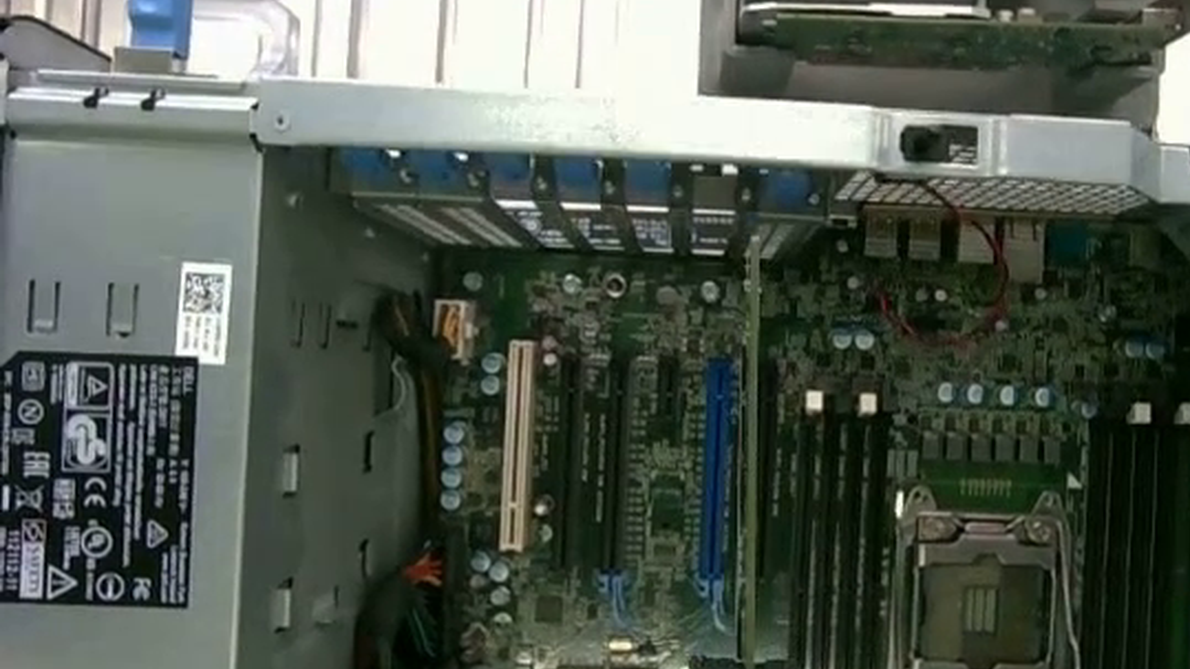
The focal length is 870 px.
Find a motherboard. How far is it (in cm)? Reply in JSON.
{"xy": [870, 458], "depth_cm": 36.7}
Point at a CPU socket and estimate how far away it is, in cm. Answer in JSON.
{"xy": [983, 617], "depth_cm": 36.6}
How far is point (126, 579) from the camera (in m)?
0.219
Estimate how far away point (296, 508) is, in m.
0.252
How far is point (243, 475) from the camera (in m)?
0.221
